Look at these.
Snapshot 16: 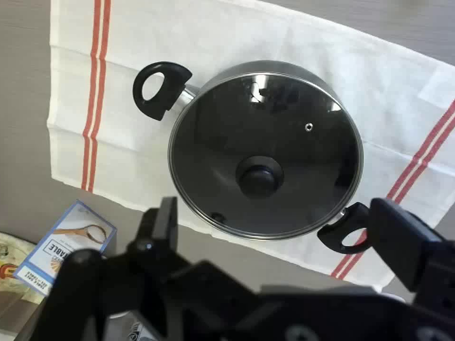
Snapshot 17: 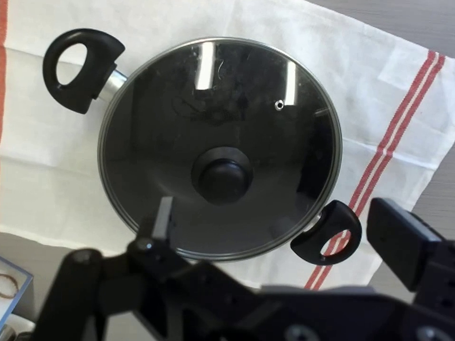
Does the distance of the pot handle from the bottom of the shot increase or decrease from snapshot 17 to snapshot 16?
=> Increase
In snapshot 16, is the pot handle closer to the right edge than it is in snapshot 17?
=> No
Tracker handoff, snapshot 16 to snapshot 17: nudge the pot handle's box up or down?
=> Down
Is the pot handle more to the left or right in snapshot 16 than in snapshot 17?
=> Left
